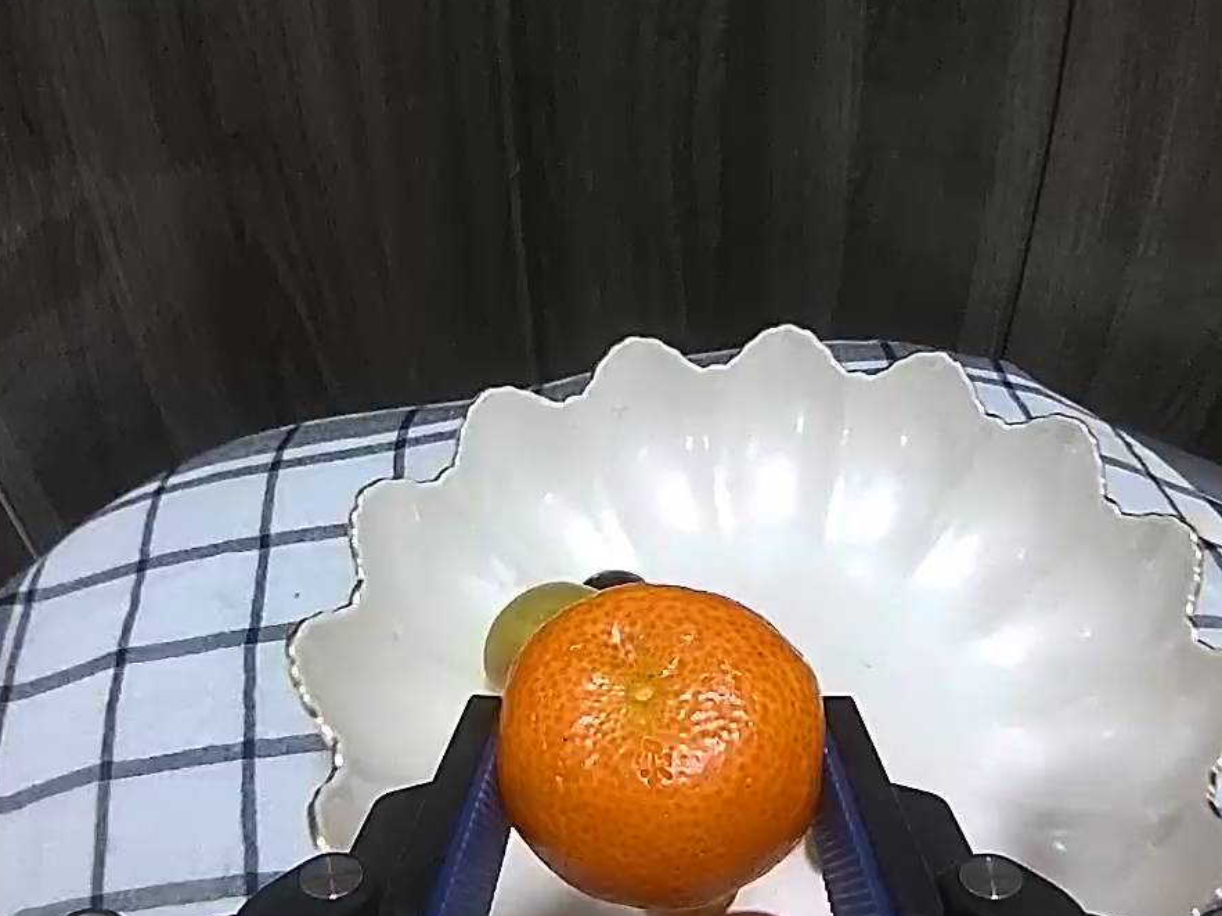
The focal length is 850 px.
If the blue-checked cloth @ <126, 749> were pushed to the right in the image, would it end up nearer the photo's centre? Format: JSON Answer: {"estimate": "yes"}
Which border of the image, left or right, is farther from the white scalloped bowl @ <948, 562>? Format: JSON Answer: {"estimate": "left"}
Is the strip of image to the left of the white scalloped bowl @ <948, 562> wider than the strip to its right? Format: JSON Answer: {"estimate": "yes"}
